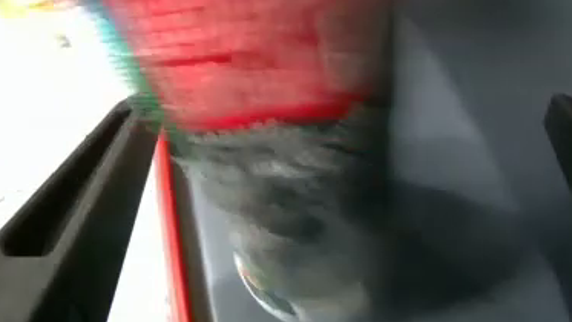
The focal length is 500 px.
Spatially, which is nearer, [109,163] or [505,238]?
[109,163]

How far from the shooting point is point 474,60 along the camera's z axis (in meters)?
0.267

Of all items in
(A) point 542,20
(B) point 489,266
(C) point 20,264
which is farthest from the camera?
(A) point 542,20

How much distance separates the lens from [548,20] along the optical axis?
0.911ft

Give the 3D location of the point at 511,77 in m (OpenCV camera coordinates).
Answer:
(0.122, -0.045, 0.259)

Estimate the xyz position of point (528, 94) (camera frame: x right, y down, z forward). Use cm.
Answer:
(12.8, -3.5, 25.4)

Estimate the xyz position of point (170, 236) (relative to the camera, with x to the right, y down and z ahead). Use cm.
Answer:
(-5.0, 3.3, 23.0)

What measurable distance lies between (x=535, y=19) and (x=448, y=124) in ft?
0.319

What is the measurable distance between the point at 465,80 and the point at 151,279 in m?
0.187

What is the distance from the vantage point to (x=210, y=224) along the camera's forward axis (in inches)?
9.03

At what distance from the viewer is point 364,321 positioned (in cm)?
20.5

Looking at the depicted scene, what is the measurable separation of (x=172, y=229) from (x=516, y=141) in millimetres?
169

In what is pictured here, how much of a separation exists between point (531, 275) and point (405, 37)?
142mm

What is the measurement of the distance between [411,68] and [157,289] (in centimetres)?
16.9

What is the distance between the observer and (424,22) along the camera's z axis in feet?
0.925

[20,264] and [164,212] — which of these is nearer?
[20,264]

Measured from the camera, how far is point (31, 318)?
2.81 inches

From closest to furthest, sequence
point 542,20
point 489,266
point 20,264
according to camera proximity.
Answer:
1. point 20,264
2. point 489,266
3. point 542,20

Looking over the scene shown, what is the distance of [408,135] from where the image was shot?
0.246 meters

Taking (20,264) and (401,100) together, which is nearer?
(20,264)

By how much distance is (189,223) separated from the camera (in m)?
0.231

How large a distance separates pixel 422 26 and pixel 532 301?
0.516ft

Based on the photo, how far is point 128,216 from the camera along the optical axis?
105 millimetres
